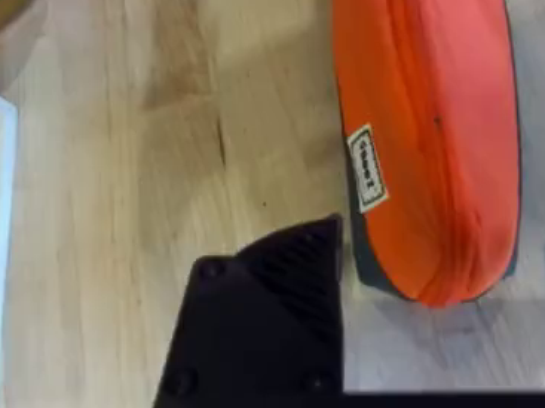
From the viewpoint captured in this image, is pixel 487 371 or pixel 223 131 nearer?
pixel 487 371

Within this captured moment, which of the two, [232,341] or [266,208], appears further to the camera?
[266,208]

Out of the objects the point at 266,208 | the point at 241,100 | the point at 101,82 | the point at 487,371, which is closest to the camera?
the point at 487,371

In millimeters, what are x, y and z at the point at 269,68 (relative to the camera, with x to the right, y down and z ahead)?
(-1, -79, 321)

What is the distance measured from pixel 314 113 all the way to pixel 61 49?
17.1 cm

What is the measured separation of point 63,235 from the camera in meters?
0.325

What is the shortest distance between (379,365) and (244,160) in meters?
0.133

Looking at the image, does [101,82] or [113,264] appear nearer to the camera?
[113,264]

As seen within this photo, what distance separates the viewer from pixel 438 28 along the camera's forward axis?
0.624ft

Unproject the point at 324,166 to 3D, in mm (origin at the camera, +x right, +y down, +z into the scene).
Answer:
(29, -20, 295)

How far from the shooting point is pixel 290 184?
0.977 ft

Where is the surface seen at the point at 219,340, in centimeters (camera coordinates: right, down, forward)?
(-1.1, 2.9, 11.6)

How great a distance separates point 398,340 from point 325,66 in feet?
0.522

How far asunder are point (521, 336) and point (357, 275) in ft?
0.279

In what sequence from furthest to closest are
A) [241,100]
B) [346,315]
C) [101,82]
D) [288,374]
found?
[101,82], [241,100], [346,315], [288,374]

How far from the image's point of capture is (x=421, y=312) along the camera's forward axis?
0.858ft

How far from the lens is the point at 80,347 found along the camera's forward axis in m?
0.303

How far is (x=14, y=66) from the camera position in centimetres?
36.8

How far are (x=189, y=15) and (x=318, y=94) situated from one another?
0.331 ft

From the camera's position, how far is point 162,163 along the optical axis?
0.321 m

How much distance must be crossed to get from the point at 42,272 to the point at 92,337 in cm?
5.0

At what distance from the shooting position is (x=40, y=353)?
308 millimetres

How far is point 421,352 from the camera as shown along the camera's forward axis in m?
0.257
